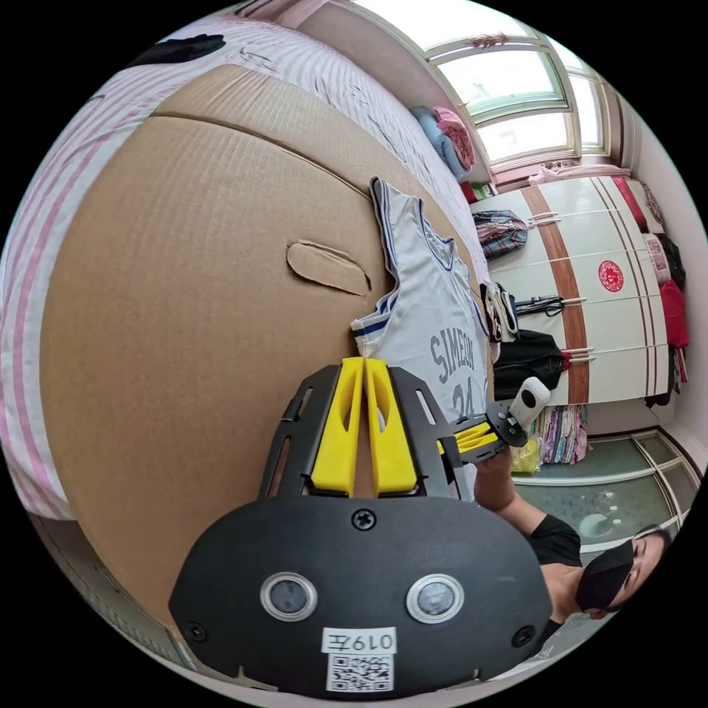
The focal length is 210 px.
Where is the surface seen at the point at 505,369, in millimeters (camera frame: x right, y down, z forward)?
(1739, 126, 2063)

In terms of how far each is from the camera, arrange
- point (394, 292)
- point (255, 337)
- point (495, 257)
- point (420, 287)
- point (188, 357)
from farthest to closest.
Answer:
point (495, 257) → point (420, 287) → point (394, 292) → point (255, 337) → point (188, 357)

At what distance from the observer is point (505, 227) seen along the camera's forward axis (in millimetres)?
1876

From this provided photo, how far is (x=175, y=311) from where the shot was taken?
0.387ft

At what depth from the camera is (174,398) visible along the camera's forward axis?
114 mm

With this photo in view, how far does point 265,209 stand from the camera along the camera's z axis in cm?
17.7

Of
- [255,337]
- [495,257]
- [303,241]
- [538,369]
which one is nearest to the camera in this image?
[255,337]

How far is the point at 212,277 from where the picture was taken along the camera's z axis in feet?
0.46

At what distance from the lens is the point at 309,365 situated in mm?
206

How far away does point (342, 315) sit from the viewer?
0.808ft

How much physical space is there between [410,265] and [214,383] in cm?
38.3

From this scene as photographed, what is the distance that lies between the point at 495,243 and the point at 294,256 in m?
2.92

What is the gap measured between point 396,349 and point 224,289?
0.806ft

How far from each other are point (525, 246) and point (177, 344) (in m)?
3.26

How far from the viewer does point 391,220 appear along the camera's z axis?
0.34 metres

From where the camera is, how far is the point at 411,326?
36.2 centimetres

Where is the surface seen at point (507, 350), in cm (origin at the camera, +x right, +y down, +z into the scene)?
(176.8, -8.9, 207.0)

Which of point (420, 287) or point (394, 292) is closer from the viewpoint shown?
point (394, 292)

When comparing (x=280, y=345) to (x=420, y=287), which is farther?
(x=420, y=287)

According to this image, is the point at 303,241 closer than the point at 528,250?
Yes

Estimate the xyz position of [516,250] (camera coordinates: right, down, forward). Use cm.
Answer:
(208.3, -140.3, 200.7)

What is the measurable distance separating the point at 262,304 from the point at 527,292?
298.5 cm

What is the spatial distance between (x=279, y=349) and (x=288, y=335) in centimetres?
1.7
